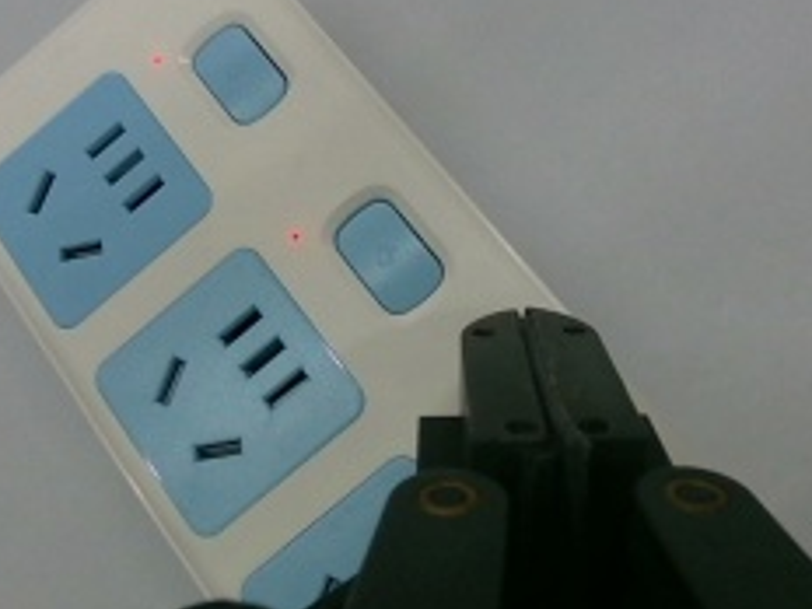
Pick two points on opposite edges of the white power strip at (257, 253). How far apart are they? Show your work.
Actual span ≈ 6.9 cm
Endpoints: (82, 405), (405, 126)
Span in pixels = √((405 - 82)² + (405 - 126)²) = 427 px
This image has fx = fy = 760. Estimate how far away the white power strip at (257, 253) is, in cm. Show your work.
Distance = focal length × actual span / span in pixels = 760 × 6.9 / 427 = 12.3 cm
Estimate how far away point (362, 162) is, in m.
0.12
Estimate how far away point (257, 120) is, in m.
0.12
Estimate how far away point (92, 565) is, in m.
0.15
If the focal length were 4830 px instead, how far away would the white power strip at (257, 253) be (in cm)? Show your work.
Distance = focal length × actual span / span in pixels = 4830 × 6.9 / 427 = 78.0 cm
